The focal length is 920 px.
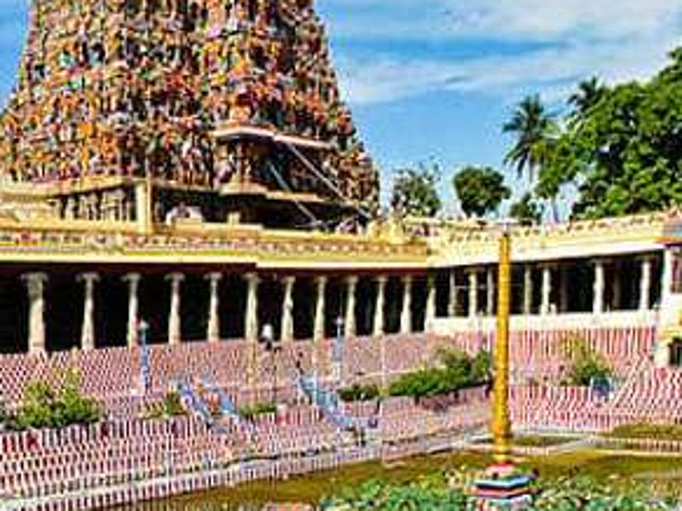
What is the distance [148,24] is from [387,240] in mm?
16211

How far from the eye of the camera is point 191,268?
3803 centimetres

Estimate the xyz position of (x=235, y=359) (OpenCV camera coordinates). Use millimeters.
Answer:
(-3691, 3898, 36044)

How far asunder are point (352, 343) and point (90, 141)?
16.0 meters

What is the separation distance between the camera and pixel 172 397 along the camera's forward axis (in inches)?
1120

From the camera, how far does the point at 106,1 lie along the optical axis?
154ft

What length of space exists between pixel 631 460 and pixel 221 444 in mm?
10622

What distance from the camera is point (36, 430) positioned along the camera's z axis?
24283mm

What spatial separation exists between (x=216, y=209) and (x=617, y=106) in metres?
21.0

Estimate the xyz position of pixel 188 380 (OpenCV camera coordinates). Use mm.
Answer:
(-4786, 4133, 32090)

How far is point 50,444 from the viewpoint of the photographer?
23.4 m

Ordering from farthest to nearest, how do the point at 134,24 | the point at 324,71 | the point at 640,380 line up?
the point at 324,71 > the point at 134,24 > the point at 640,380

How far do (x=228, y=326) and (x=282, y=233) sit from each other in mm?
6020

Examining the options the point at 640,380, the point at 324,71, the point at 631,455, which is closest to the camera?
the point at 631,455

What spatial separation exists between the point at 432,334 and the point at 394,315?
3243 millimetres

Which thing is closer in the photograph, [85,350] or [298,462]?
[298,462]

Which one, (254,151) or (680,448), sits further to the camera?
(254,151)

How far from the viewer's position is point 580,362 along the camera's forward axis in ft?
107

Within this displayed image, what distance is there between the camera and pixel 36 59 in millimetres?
51027

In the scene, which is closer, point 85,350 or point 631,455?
point 631,455

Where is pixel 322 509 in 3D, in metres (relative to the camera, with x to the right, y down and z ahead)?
(-0.24, 5.14, 19.14)

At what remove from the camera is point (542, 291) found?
44.8 m

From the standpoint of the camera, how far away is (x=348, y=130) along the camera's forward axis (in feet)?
182
